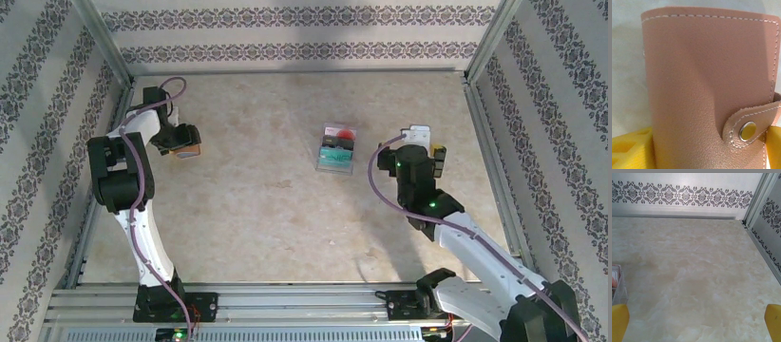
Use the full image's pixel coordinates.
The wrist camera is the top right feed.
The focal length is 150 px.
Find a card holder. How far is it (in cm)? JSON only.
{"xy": [708, 74], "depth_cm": 6.2}
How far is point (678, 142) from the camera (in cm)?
6.5
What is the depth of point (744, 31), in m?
0.066
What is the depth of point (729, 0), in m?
0.088
